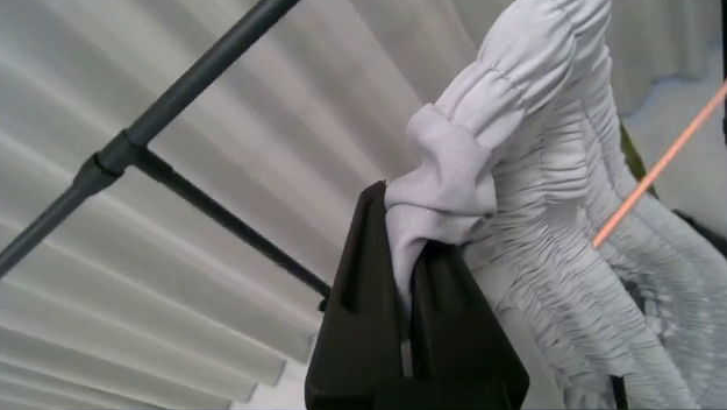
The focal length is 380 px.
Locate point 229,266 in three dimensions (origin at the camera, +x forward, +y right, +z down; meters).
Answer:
(1.298, -0.462, 0.212)

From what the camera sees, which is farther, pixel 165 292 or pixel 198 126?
pixel 165 292

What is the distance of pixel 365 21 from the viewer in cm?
97.6

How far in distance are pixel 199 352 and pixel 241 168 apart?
30.18 inches

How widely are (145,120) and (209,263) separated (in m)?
0.970

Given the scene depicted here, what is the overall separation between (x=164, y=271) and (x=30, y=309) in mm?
380

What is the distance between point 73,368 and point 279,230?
0.866 meters

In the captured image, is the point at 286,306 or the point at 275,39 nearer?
the point at 275,39

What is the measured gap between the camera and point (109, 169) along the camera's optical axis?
39.9cm

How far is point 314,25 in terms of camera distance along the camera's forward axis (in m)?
0.948

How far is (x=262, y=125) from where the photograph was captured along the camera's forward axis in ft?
3.428

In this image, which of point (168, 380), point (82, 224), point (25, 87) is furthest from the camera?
point (168, 380)

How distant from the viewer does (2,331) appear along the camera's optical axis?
3.655 ft

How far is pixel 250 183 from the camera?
1.143m

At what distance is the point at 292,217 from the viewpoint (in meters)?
1.260

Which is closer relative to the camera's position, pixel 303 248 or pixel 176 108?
pixel 176 108

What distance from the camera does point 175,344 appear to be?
1341 millimetres

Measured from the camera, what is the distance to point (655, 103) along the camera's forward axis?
134.5cm

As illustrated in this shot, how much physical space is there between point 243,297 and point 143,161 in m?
1.088

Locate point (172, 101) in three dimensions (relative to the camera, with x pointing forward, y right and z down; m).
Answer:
(0.389, -0.199, -0.108)

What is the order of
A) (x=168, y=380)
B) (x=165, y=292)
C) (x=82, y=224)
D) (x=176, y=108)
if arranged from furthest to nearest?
(x=168, y=380), (x=165, y=292), (x=82, y=224), (x=176, y=108)

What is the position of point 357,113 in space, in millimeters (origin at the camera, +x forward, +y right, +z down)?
(1109, -16, -269)

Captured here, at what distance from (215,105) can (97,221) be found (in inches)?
19.00
